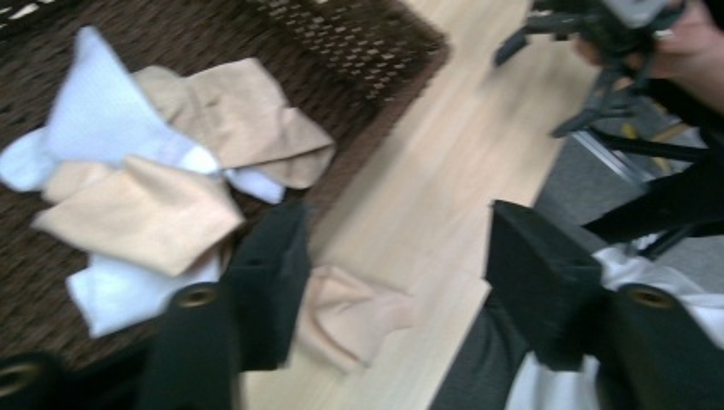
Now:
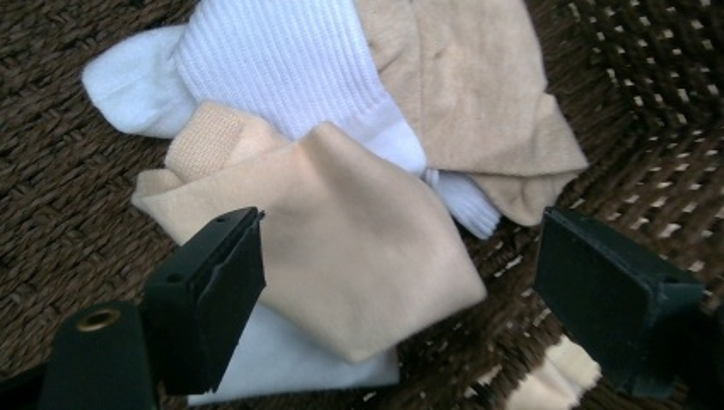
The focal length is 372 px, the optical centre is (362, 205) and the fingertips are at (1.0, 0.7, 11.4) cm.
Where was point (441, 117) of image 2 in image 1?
[227, 137]
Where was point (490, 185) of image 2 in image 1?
[267, 169]
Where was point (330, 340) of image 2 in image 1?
[157, 267]
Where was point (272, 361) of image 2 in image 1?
[141, 298]
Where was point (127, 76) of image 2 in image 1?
[20, 160]
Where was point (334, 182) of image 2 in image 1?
[146, 185]
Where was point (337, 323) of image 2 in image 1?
[157, 256]
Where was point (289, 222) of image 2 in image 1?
[123, 211]
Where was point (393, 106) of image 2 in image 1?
[184, 139]
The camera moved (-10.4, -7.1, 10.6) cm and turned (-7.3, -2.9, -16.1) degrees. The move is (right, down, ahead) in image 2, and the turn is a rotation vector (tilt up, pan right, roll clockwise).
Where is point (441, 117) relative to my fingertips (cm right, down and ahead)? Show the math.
Same point in image 1: (227, 137)
Lens distortion: small
Corrected for the turn = (227, 137) rotated by (7.3, 2.9, 16.1) degrees = (274, 55)
Parallax in x = 274 - 441 = -167 px
Pixels from centre = 274 - 362 = -88 px
Depth = (focal length × move right - pixels from centre × move ahead) / parallax = (372 × (-10.4) - (-88) × 10.6) / (-167) = (-3868.8 - (-932.8)) / (-167) = -2936 / (-167) = 17.6 cm
Right of the camera = (x - centre x) × depth / focal length = (441 - 362) × 17.6 / 372 = 3.7 cm
Down from the camera = (y - centre y) × depth / focal length = (117 - 205) × 17.6 / 372 = -4.2 cm
Offset = (right, down, depth) - fingertips = (3.7, -4.2, 17.6) - (1.0, 0.7, 11.4) = (2.7, -4.9, 6.2) cm
Would the fingertips close on that exact spot? no
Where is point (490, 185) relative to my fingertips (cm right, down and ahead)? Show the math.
Same point in image 1: (267, 169)
Lens distortion: small
Corrected for the turn = (267, 169) rotated by (7.3, 2.9, 16.1) degrees = (305, 99)
Parallax in x = 305 - 490 = -185 px
Pixels from centre = 305 - 362 = -57 px
Depth = (focal length × move right - pixels from centre × move ahead) / parallax = (372 × (-10.4) - (-57) × 10.6) / (-185) = (-3868.8 - (-604.2)) / (-185) = -3264.6 / (-185) = 17.6 cm
Right of the camera = (x - centre x) × depth / focal length = (490 - 362) × 17.6 / 372 = 6.1 cm
Down from the camera = (y - centre y) × depth / focal length = (185 - 205) × 17.6 / 372 = -0.9 cm
Offset = (right, down, depth) - fingertips = (6.1, -0.9, 17.6) - (1.0, 0.7, 11.4) = (5.1, -1.6, 6.2) cm
Would the fingertips close on that exact spot? no
